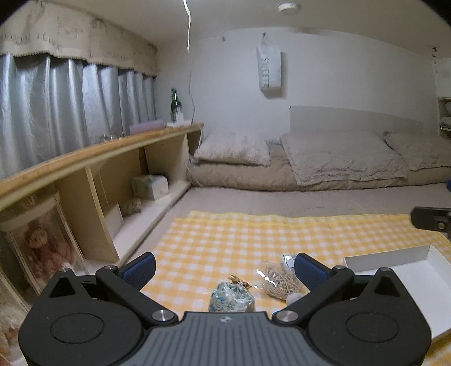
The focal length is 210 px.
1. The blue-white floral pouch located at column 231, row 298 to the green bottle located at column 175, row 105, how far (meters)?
1.209 m
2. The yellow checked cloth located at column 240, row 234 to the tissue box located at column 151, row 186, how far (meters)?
0.448 m
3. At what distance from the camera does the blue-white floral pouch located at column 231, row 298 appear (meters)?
0.383 m
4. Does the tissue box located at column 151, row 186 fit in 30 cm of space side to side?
yes
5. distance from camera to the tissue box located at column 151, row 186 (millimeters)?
866 mm
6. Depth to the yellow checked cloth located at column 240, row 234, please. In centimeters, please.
68.0 cm
